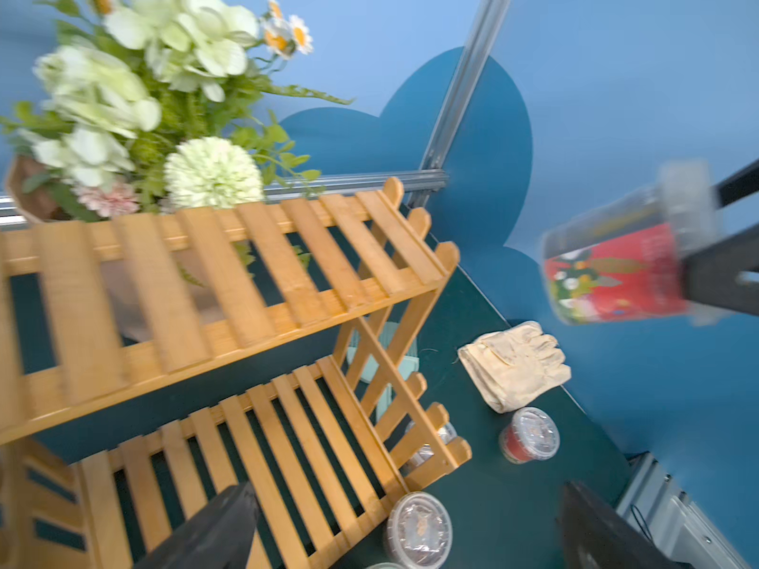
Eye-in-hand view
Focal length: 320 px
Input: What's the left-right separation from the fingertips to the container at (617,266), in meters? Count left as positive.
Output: -0.093
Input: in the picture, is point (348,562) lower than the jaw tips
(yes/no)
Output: yes
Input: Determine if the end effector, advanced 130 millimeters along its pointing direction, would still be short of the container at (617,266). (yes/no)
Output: no
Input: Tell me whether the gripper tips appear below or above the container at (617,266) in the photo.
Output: below
